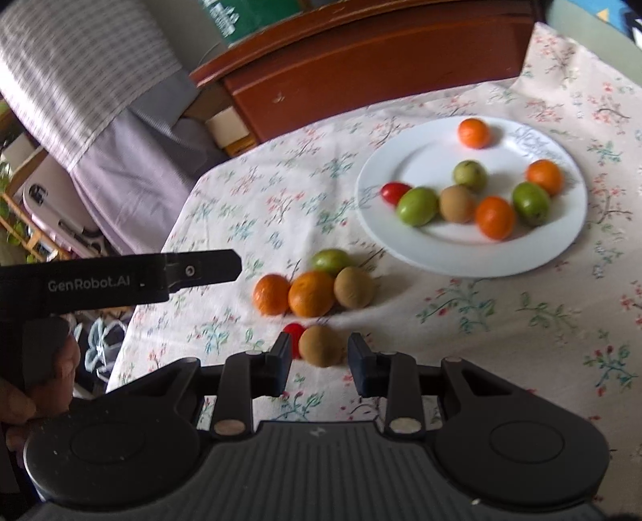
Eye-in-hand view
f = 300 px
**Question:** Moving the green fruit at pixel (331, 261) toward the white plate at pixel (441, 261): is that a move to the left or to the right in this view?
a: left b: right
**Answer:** b: right

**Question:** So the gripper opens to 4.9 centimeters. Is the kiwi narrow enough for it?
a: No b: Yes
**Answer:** b: Yes

